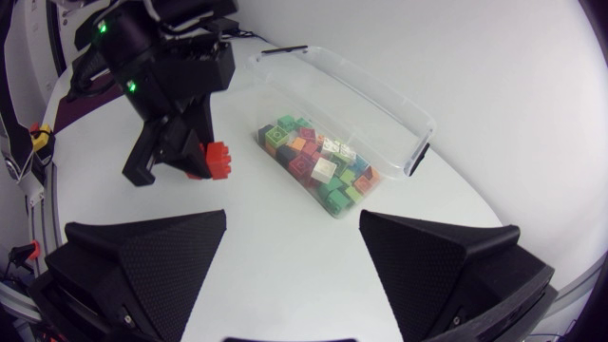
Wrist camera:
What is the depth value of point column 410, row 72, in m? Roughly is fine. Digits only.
0.52
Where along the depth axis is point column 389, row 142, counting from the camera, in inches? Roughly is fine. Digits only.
15
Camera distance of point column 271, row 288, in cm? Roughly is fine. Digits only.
26
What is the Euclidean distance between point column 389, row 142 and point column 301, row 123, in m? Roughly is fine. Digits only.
0.18
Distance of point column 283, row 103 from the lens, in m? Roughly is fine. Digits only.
0.30
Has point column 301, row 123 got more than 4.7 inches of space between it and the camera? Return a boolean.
True
